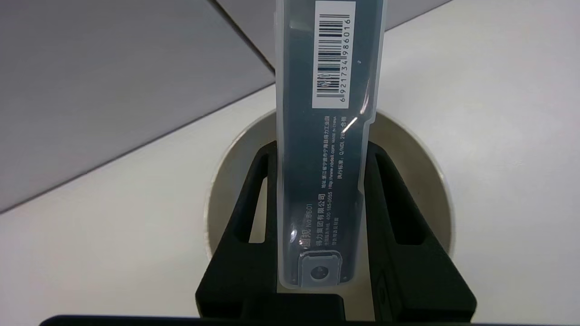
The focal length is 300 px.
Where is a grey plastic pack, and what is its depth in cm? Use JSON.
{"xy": [329, 31], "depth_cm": 10.1}
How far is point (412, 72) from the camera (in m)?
0.204
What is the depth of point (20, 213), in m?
0.311
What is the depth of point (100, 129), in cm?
21.7
